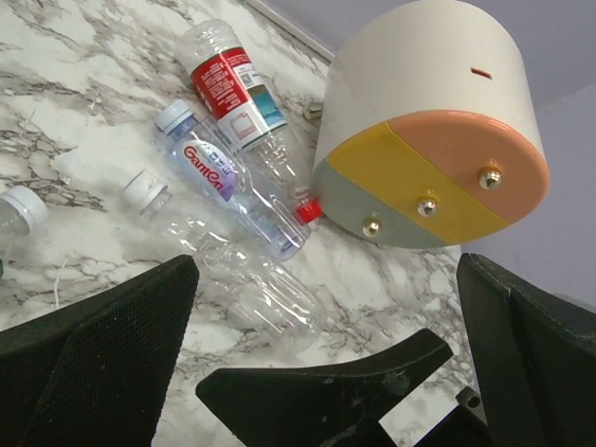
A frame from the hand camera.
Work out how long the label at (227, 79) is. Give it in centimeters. It's 8.9 cm long.
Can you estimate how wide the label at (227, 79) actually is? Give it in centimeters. Something like 6.1 cm.
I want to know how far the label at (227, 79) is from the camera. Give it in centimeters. It's about 45.0 cm away.
